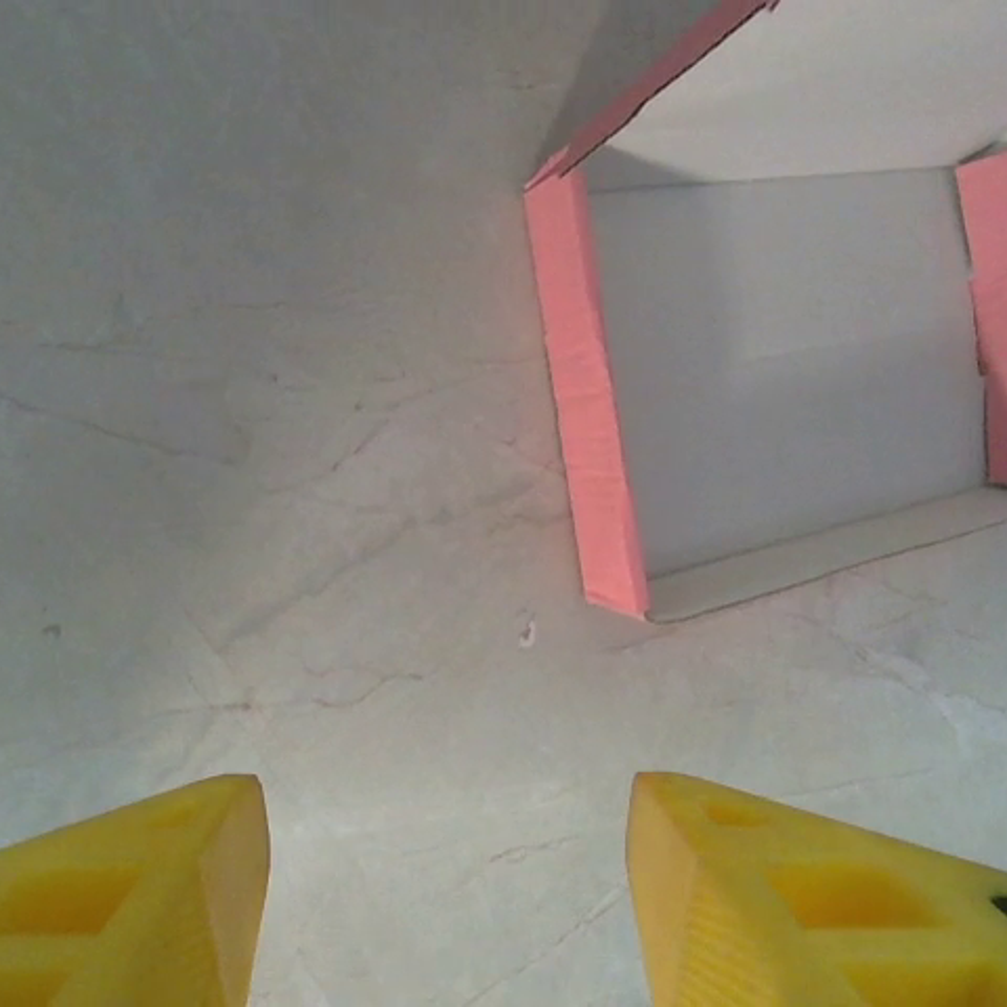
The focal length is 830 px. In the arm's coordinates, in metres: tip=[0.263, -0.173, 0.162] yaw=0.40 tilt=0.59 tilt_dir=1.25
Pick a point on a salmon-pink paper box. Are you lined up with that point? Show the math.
Salmon-pink paper box: pixel (590, 401)
Where the gripper would land: (229, 625)
Offset right in the picture ≈ 0.100 m
Offset up in the picture ≈ 0.062 m
Picture right, in the arm's axes = (cos(yaw), sin(yaw)) = (cos(0.40), sin(0.40)) = (0.921, 0.389)
Picture up, in the arm's axes = (-sin(yaw), cos(yaw)) = (-0.389, 0.921)
Move = offset right * picture right + offset up * picture up = 0.100 * (0.921, 0.389) + 0.062 * (-0.389, 0.921) = (0.068, 0.096) m
Target = tip + move = (0.263, -0.173) + (0.068, 0.096) = (0.331, -0.077) m
Distance to move = sqrt(0.068^2 + 0.096^2) = 0.118 m
Lined up (within 0.02 m)? 0.118 >= 0.02, so no
